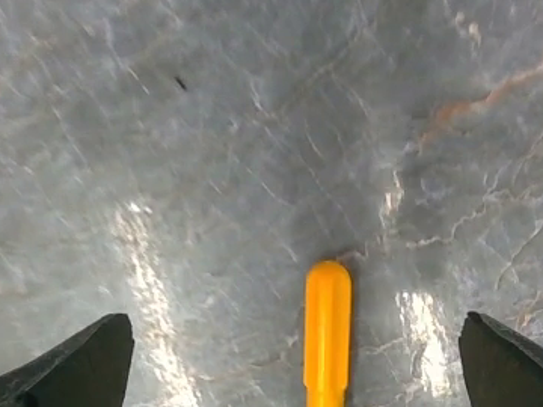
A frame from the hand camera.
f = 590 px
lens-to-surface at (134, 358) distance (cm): 25
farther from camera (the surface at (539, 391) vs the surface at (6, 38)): surface at (6, 38)
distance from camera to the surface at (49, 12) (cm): 24
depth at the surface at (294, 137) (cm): 23
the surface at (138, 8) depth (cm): 24
